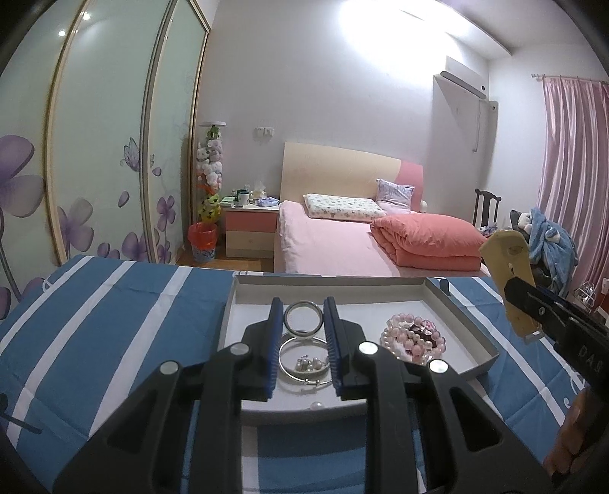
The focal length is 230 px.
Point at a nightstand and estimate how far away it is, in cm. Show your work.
Position in the image: (250, 227)
Edges: (248, 257), (250, 204)
Size in pixels = sqrt((250 - 248)^2 + (257 - 204)^2) = 53 px
True size ≈ 47.1 cm
Depth = focal length * true size / size in pixels = 230 * 47.1 / 53 = 204.4 cm
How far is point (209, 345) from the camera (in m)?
0.239
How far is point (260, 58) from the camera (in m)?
1.651
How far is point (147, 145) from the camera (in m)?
1.096
